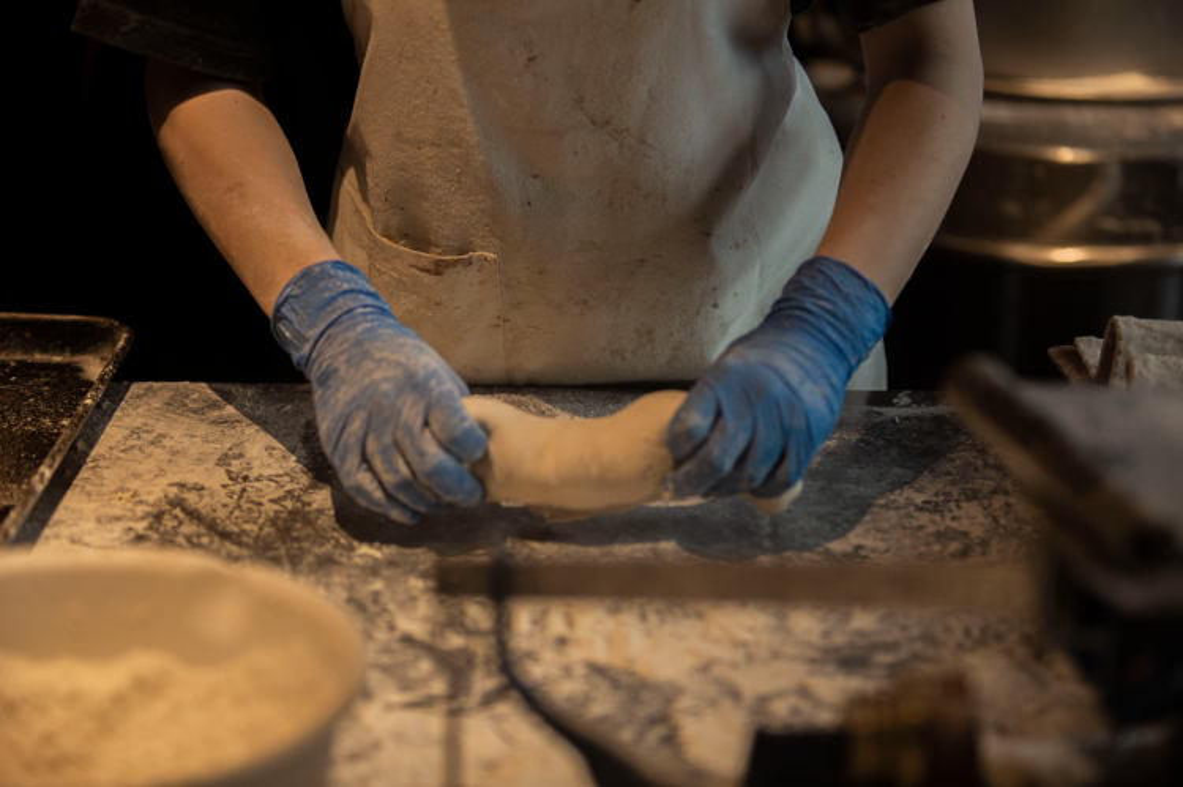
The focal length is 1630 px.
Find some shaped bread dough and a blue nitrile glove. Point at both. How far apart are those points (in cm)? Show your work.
Shaped bread dough: pixel (584, 458), depth ≈ 101.2 cm
Blue nitrile glove: pixel (379, 396), depth ≈ 103.8 cm
Difference across the image ≈ 13.6 cm
Depth difference = 103.8 − 101.2 = 2.6 cm
Distance = √(difference across the image² + depth difference²) = √(13.6² + 2.6²) = 13.8 cm
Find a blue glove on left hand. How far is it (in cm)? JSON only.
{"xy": [776, 387], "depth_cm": 102.7}
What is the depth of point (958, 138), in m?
1.163
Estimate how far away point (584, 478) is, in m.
1.011
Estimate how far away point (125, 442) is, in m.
1.157
